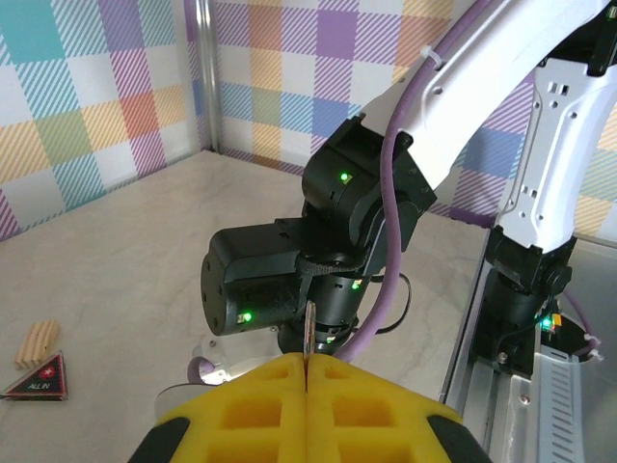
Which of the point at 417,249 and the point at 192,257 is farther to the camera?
the point at 417,249

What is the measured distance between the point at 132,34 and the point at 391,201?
30.52 inches

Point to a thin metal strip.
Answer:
[308, 333]

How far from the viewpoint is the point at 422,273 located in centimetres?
59.9

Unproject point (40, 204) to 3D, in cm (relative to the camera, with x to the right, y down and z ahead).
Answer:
(-48.9, -5.2, 70.0)

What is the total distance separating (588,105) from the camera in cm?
32.7

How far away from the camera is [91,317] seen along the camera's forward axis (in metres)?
0.494

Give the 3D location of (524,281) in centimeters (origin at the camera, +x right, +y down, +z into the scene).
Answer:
(25.8, 5.6, 43.7)

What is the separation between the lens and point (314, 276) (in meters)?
0.266

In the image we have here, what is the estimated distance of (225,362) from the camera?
0.308 metres

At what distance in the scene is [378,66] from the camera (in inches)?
30.06

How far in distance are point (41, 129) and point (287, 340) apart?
63.7 centimetres

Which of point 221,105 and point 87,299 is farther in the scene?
point 221,105

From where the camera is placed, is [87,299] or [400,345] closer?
[400,345]

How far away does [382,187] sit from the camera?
229mm

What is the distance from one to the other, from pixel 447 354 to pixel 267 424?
0.451 meters

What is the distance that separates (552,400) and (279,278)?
0.374m

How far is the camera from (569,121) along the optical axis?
0.341m
